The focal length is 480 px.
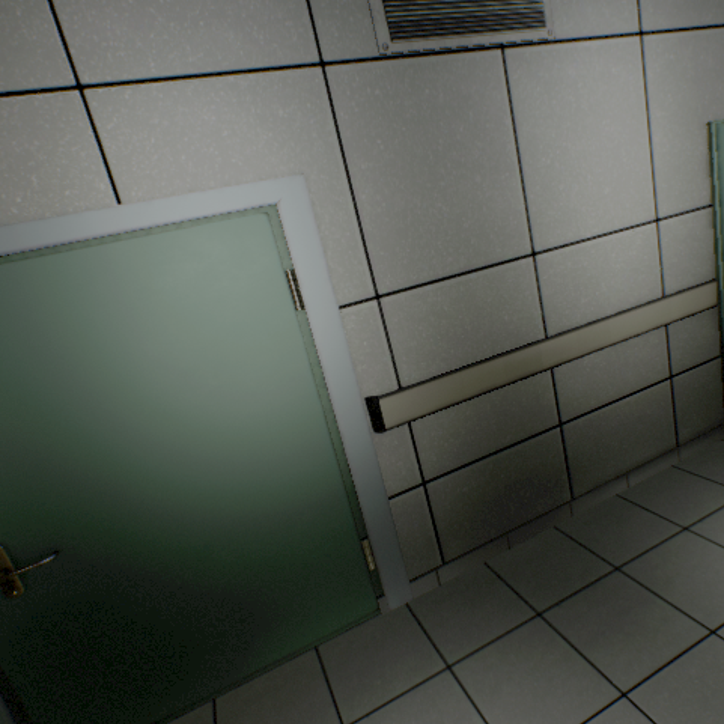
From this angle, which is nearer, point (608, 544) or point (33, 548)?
point (33, 548)

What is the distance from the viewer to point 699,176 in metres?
2.82

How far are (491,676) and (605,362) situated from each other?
5.93ft

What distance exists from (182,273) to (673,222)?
278 cm

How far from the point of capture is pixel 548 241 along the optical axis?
2542 mm

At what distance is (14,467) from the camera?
192 centimetres

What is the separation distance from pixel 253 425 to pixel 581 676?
1719 millimetres

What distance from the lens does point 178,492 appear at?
2.12 metres

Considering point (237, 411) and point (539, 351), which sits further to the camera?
point (539, 351)

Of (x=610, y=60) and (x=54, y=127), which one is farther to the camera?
(x=610, y=60)

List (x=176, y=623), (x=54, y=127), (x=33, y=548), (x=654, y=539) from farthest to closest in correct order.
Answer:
(x=654, y=539) → (x=176, y=623) → (x=33, y=548) → (x=54, y=127)

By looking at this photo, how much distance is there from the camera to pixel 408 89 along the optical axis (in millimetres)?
2191

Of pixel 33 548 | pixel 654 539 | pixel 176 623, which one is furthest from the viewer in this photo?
pixel 654 539

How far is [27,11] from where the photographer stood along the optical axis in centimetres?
175

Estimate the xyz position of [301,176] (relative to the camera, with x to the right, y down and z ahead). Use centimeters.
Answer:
(-25, -78, 208)

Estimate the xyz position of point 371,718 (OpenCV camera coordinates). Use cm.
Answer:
(4, 147, 197)

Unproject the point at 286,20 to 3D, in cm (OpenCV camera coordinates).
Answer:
(-30, -138, 200)

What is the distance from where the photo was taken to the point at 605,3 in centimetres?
245

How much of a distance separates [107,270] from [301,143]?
93cm

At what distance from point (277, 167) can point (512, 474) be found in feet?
6.55

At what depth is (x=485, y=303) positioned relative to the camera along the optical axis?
247 cm

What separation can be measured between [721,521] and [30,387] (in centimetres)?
333

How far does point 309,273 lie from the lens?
215 cm
